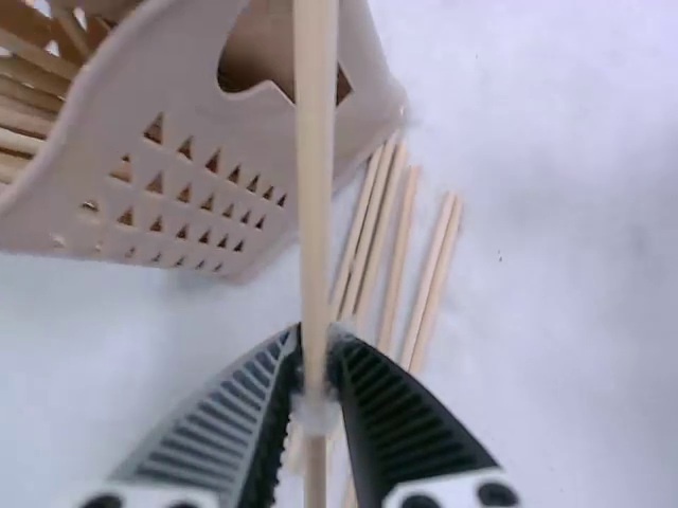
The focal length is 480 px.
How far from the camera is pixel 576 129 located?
240 mm

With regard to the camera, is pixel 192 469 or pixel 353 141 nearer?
pixel 192 469

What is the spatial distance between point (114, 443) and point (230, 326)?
10.3cm

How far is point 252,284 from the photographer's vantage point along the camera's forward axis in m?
0.274

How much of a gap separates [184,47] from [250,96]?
35mm

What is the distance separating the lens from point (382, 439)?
3.59 inches

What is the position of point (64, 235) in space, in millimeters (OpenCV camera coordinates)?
(-82, -6, 144)

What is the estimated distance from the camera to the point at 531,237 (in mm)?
238

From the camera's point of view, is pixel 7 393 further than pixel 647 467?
Yes

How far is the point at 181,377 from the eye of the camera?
281mm

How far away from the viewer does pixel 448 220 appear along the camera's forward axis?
248mm

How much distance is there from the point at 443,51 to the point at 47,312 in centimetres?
29.1

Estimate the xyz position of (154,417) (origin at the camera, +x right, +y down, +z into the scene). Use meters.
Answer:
(-0.109, 0.095, 0.284)

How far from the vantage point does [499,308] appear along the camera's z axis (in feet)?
0.782

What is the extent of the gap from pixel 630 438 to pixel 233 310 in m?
0.209

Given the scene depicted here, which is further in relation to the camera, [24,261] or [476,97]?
[24,261]

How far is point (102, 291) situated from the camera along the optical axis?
0.302 m

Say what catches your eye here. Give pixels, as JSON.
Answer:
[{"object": "single chopstick", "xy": [315, 159]}]
